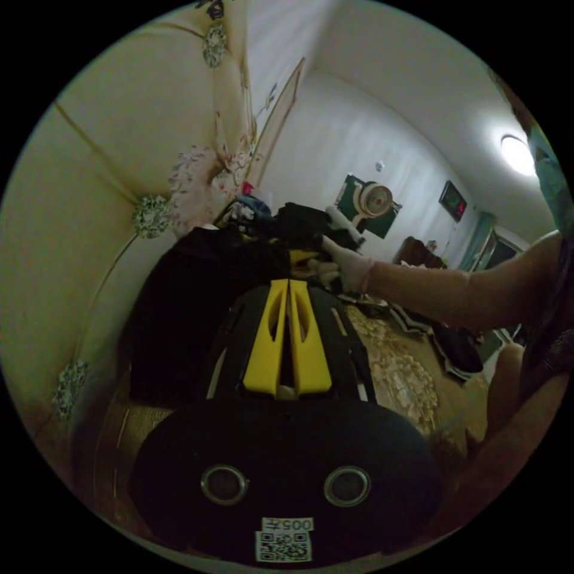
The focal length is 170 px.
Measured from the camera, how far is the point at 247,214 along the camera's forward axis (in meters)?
1.037
